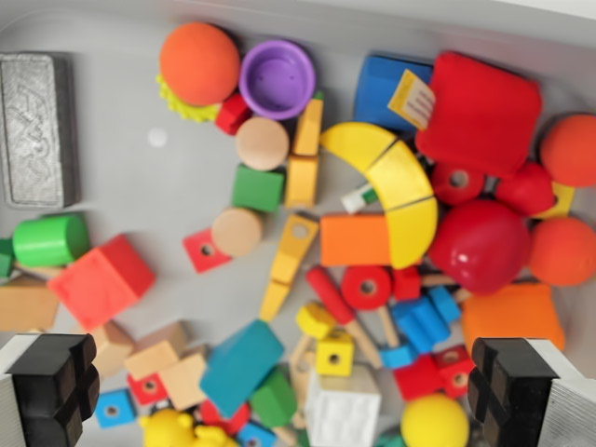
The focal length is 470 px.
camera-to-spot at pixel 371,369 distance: 18.7in.
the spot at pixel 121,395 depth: 18.3in.
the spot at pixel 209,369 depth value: 16.8in.
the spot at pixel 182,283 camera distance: 17.9in.
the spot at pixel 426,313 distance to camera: 16.7in.
